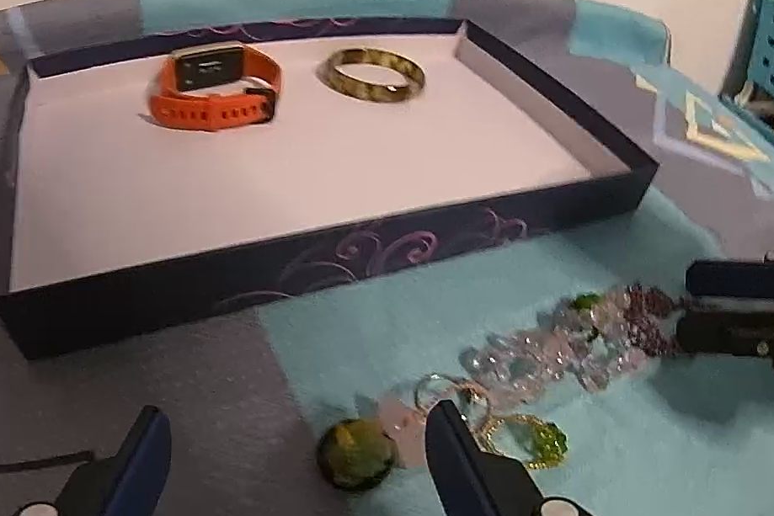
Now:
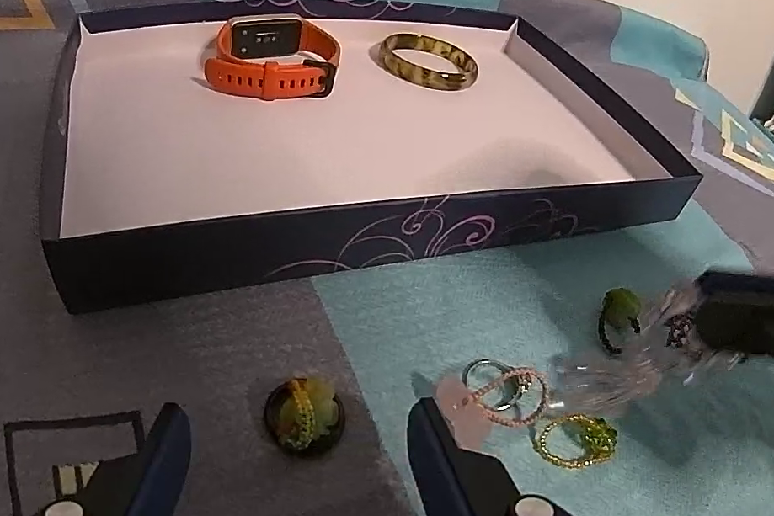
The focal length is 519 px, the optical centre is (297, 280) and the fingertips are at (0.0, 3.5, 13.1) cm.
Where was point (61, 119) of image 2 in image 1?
[9, 171]
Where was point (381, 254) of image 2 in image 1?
[321, 280]
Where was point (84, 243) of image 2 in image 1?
[34, 295]
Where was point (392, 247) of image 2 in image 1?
[331, 272]
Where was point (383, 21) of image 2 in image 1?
[328, 38]
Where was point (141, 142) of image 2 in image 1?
[89, 186]
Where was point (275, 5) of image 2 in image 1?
[218, 34]
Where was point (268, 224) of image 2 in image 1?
[210, 261]
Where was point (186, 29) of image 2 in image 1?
[132, 65]
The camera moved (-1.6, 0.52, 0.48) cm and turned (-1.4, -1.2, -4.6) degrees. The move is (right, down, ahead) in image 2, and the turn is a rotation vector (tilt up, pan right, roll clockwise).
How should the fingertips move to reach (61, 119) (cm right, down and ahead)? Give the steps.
Same point in image 1: (9, 171)
Lens distortion: too large to triangulate
Estimated depth ~ 17.9 cm
Right of the camera ~ -9.1 cm
Down from the camera ~ -6.2 cm
From the fingertips = (right, down, depth) - fingertips = (-9.1, -6.2, 17.9) - (0.0, 3.5, 13.1) = (-9.1, -9.7, 4.8) cm
If I closed now, would that point be between the fingertips? no
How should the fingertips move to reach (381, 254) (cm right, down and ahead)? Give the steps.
Same point in image 1: (321, 280)
Lens distortion: small
With the camera's turn undone = (321, 280) rotated by (1.4, 1.2, 4.6) degrees = (332, 270)
Shift in x = 332 - 381 = -49 px
Pixels from centre = 332 - 297 = 35 px
Depth = (focal length * move right - pixels from centre * move ahead) / shift = (519 * (-1.6) - 35 * 0.48) / (-49) = (-830.4 - 16.8) / (-49) = -847.2 / (-49) = 17.3 cm
Right of the camera = (x - centre x) * depth / focal length = (381 - 297) * 17.3 / 519 = 2.8 cm
Down from the camera = (y - centre y) * depth / focal length = (254 - 280) * 17.3 / 519 = -0.9 cm
From the fingertips = (right, down, depth) - fingertips = (2.8, -0.9, 17.3) - (0.0, 3.5, 13.1) = (2.8, -4.4, 4.2) cm
If I closed now, would that point be between the fingertips? no
